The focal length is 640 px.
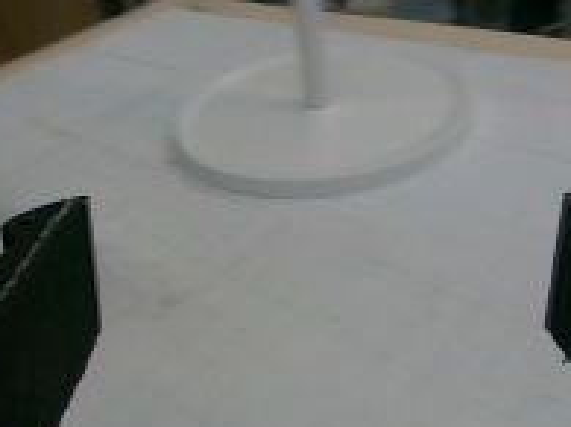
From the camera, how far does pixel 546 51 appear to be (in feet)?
1.69

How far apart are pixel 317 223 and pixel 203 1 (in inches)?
19.85

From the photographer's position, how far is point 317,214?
0.36 meters

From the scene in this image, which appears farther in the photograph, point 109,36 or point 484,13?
point 484,13

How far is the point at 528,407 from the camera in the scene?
0.779ft

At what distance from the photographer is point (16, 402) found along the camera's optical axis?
0.233 feet

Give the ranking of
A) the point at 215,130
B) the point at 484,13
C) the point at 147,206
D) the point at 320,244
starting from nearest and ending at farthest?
the point at 320,244
the point at 147,206
the point at 215,130
the point at 484,13

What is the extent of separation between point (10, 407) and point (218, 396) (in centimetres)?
19.9

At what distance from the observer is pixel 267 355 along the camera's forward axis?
0.28m

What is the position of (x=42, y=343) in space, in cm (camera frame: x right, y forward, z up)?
(-3.1, 7.9, -1.7)

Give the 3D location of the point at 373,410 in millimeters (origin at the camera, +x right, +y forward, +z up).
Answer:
(33, 245, -76)

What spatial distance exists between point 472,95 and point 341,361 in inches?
10.04

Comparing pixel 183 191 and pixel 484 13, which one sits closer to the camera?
pixel 183 191

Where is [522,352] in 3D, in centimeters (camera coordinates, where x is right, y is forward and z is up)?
(9.5, 25.9, -5.6)

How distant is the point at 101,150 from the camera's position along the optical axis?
46.4 centimetres

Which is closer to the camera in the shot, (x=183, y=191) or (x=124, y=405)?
(x=124, y=405)

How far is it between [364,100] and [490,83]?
9.5cm

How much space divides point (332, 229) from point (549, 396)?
5.54 inches

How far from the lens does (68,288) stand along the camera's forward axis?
0.295 feet

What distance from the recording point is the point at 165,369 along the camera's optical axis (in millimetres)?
278

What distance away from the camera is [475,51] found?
0.52 metres

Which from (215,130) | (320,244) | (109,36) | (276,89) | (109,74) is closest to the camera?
(320,244)

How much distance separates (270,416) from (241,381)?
0.02 metres
